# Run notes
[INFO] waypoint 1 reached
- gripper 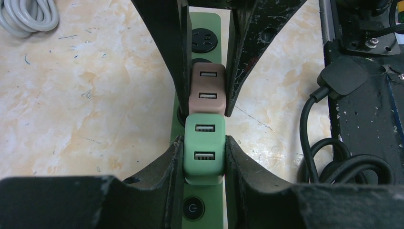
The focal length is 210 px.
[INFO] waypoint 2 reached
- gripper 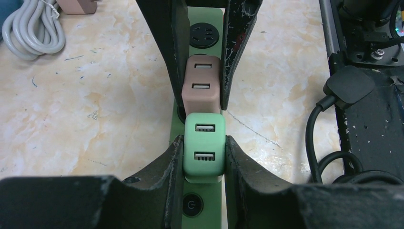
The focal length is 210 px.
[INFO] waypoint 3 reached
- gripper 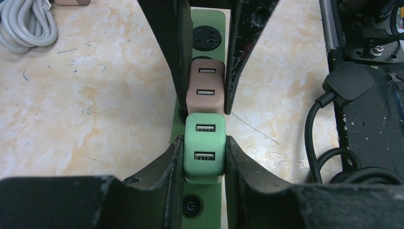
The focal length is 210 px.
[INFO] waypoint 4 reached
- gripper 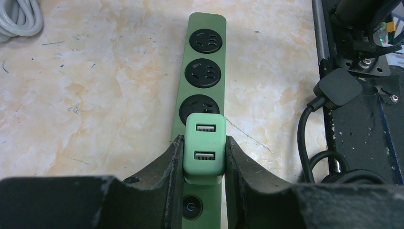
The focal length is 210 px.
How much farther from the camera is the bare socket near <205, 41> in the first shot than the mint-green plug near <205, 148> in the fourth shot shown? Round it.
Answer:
10 cm.
